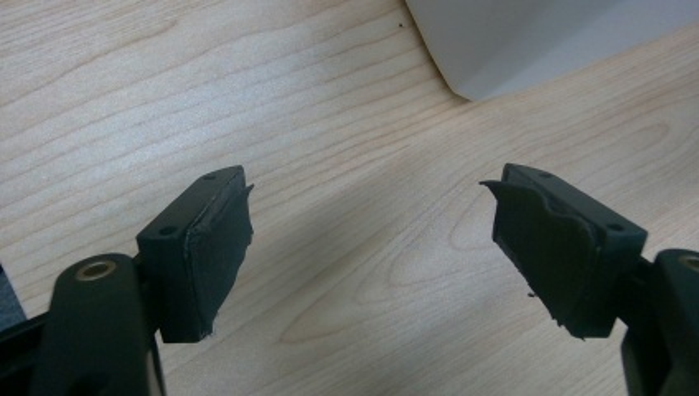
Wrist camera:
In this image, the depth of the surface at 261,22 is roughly 6in.
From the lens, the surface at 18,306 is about 5in away.
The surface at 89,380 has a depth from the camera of 2in.
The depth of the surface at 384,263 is 6in.
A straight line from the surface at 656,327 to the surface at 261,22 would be 6in long.
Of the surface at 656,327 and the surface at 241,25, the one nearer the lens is the surface at 656,327.
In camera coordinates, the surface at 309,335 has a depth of 5in.
